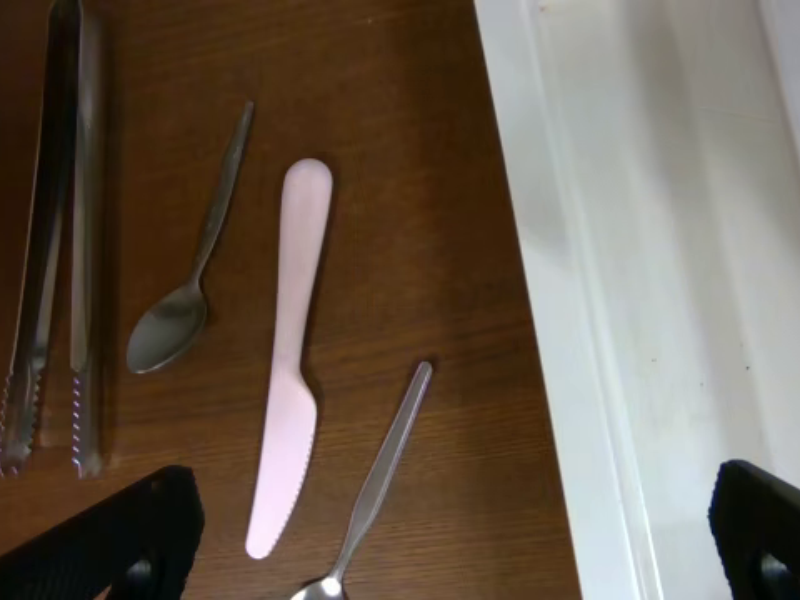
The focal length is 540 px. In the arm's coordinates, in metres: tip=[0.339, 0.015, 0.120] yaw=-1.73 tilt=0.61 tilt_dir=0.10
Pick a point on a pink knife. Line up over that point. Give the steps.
Pink knife: pixel (309, 180)
Spot straight below the gripper: (515, 424)
Offset right in the picture ≈ -0.092 m
Offset up in the picture ≈ 0.107 m
Picture right, in the arm's axes = (cos(yaw), sin(yaw)) = (cos(-1.73), sin(-1.73)) = (-0.159, -0.987)
Picture up, in the arm's axes = (-sin(yaw), cos(yaw)) = (0.987, -0.159)
Move = offset right × picture right + offset up × picture up = -0.092 × (-0.159, -0.987) + 0.107 × (0.987, -0.159) = (0.120, 0.074) m
Goal = tip + move = (0.339, 0.015) + (0.120, 0.074) = (0.459, 0.089) m
Length of the move = √(0.120² + 0.074²) = 0.141 m
Lined up to begin with (within 0.02 m)? 0.141 ≥ 0.02, so no
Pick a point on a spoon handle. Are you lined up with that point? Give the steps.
Spoon handle: pixel (234, 152)
Spot straight below the gripper: (515, 424)
Offset right in the picture ≈ -0.133 m
Offset up in the picture ≈ 0.124 m
Picture right, in the arm's axes = (cos(yaw), sin(yaw)) = (cos(-1.73), sin(-1.73)) = (-0.159, -0.987)
Picture up, in the arm's axes = (-sin(yaw), cos(yaw)) = (0.987, -0.159)
Move = offset right × picture right + offset up × picture up = -0.133 × (-0.159, -0.987) + 0.124 × (0.987, -0.159) = (0.144, 0.112) m
Goal = tip + move = (0.339, 0.015) + (0.144, 0.112) = (0.483, 0.127) m
Length of the move = √(0.144² + 0.112²) = 0.182 m
Lined up (within 0.02 m)? 0.182 ≥ 0.02, so no
